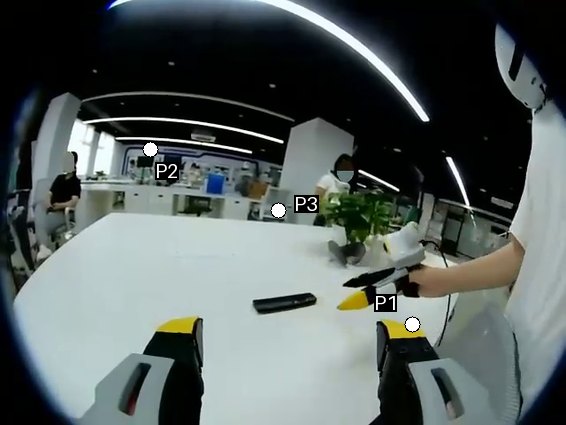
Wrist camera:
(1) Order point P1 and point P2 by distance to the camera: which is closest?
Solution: point P1
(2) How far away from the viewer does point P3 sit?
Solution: 303.2 cm
